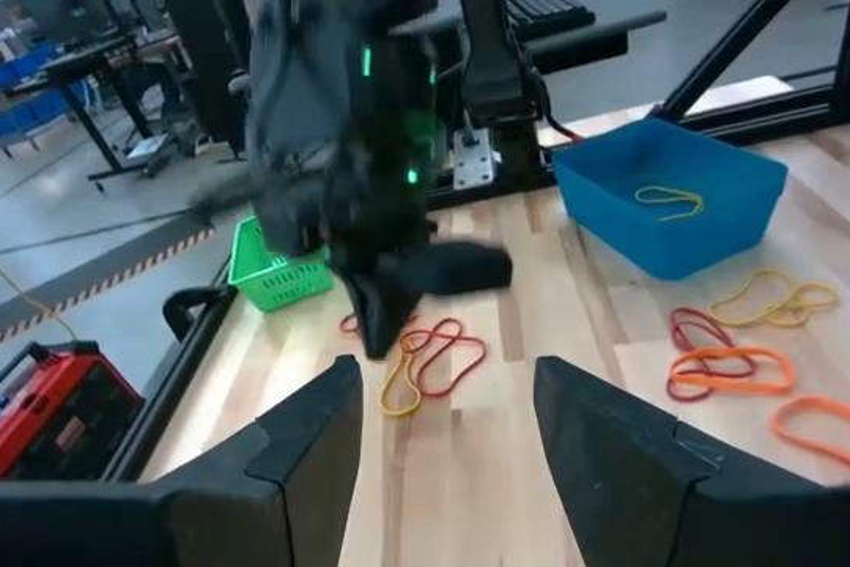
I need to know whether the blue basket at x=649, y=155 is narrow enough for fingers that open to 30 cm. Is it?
Yes

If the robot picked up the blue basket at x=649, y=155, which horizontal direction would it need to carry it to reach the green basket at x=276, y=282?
Left

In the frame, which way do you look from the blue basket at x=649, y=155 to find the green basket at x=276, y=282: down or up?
Down

